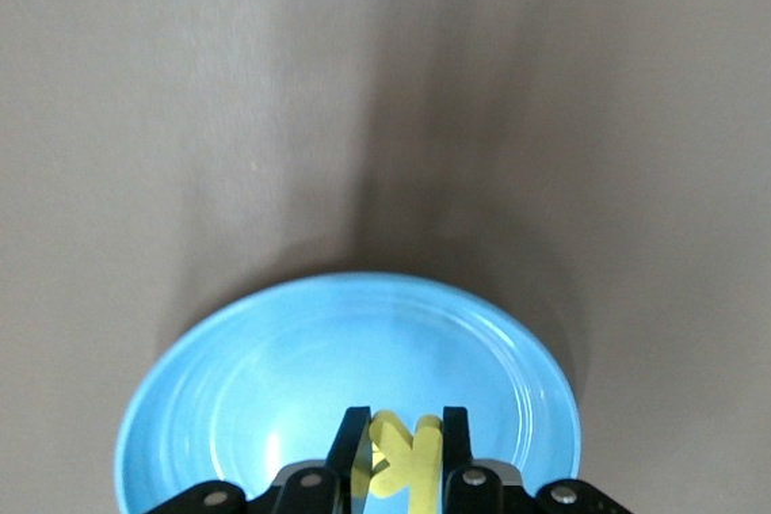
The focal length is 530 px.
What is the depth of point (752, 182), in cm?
23.2
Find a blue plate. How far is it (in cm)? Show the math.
Location: (251, 395)
Edge pixels: (130, 404), (561, 374)
Size in the image = √((561 - 130)² + (404 - 374)²) = 432 px
Actual size ≈ 17.1 cm
Distance from the camera = focal length · actual size / size in the image = 530 · 17.1 / 432 = 21.0 cm
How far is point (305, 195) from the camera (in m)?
0.208
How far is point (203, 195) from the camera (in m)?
0.203
